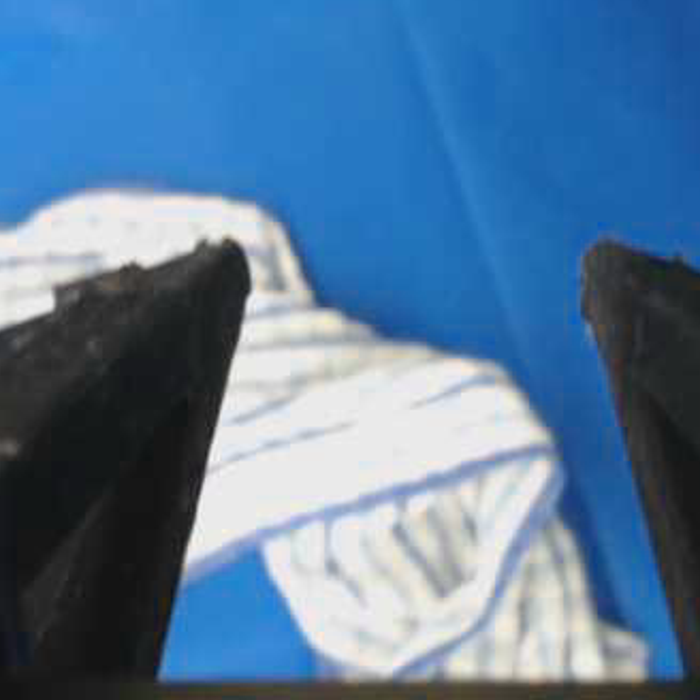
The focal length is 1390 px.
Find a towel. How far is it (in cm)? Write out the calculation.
Pixel: (366, 468)
Endpoints: (193, 579), (368, 326)
Size in pixels = √((368 - 193)² + (579 - 326)²) = 308 px
Real size ≈ 10.4 cm
Distance from the camera = focal length · real size / size in pixels = 1390 · 10.4 / 308 = 46.9 cm
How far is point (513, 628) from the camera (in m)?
0.465
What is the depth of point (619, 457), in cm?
50.5
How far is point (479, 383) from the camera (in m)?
0.457
